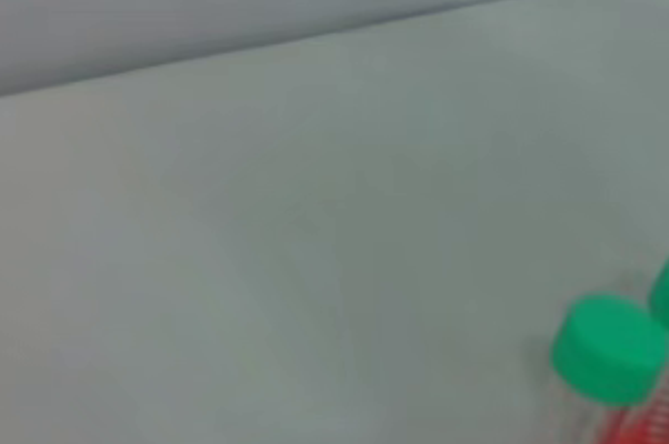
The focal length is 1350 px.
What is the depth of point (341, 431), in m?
0.373
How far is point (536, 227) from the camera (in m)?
0.490
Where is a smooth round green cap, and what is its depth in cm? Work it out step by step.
Location: (607, 349)
Edges: (562, 325), (659, 373)
Size in the image = √((659 − 562)² + (373 − 325)²) = 108 px
Physical size ≈ 1.9 cm
Depth = focal length × physical size / size in the image = 1350 × 1.9 / 108 = 23.8 cm
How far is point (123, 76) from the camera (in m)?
0.479
